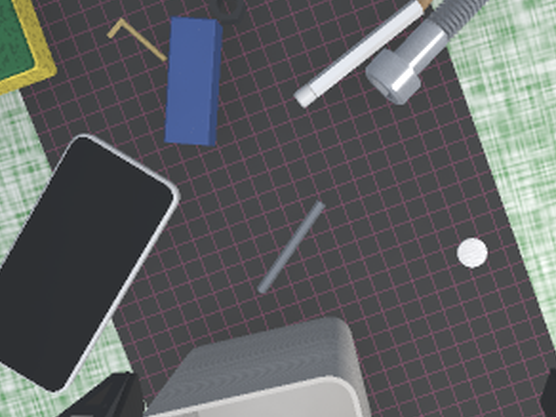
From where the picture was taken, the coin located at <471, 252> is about 11.4 inches away.
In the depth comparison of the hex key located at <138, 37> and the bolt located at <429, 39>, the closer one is the bolt.
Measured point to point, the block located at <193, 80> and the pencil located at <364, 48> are 4.1 inches apart.
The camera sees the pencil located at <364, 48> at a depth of 10.9 inches.
